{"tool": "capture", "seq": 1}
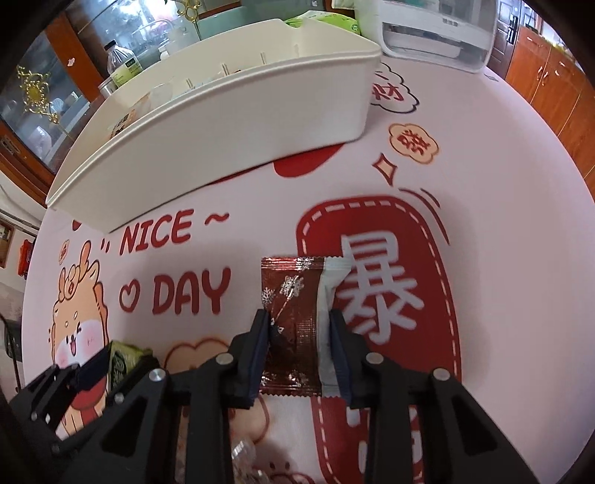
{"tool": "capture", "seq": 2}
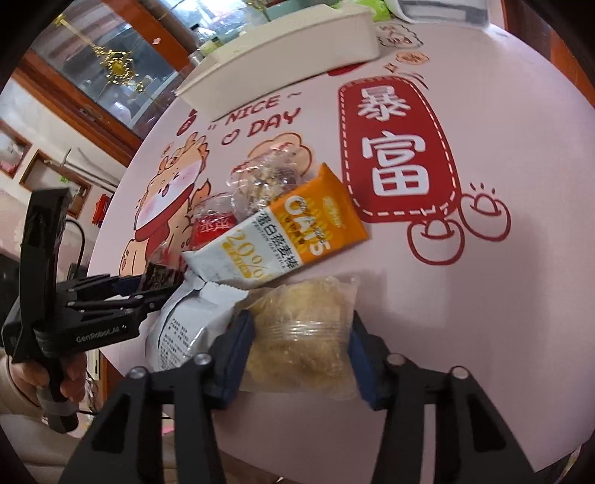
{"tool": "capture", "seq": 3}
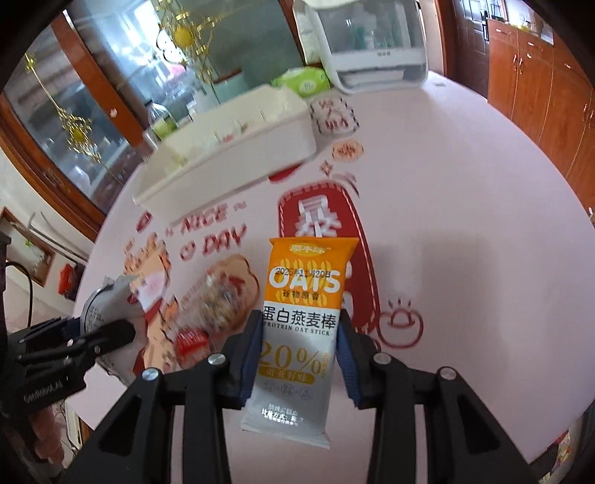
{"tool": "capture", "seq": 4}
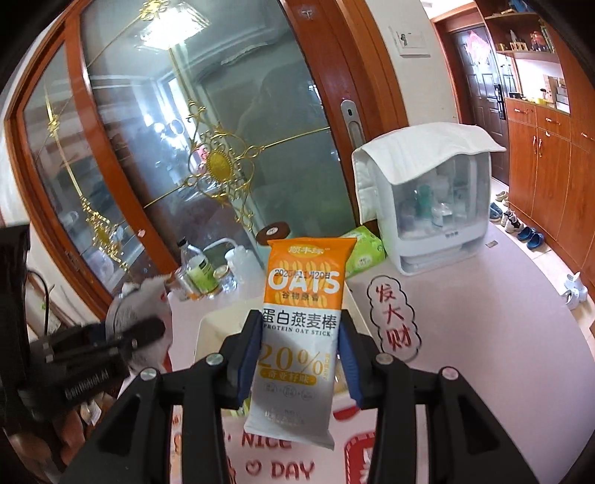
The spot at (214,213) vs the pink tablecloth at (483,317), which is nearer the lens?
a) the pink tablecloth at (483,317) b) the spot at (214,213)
a) the pink tablecloth at (483,317)
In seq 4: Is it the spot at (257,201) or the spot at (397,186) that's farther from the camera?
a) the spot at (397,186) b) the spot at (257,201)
b) the spot at (257,201)
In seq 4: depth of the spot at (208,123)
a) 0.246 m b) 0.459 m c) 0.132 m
b) 0.459 m
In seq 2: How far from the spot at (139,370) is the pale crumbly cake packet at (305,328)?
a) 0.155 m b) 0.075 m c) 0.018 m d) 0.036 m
b) 0.075 m
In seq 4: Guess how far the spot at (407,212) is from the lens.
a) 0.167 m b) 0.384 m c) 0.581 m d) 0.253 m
b) 0.384 m
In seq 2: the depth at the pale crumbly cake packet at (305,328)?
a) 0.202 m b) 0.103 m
b) 0.103 m
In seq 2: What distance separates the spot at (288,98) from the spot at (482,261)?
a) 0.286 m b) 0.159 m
a) 0.286 m
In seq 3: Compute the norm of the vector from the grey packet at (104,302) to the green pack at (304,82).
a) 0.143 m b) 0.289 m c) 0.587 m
c) 0.587 m
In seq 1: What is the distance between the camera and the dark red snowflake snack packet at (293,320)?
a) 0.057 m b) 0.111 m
b) 0.111 m
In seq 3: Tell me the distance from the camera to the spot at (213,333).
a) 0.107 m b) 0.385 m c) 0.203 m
c) 0.203 m
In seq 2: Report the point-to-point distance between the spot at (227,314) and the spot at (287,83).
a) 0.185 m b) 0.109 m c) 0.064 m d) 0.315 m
d) 0.315 m
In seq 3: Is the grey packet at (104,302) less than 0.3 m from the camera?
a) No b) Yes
b) Yes
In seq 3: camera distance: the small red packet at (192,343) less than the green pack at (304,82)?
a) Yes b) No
a) Yes
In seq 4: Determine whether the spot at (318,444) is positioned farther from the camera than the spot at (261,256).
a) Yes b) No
b) No
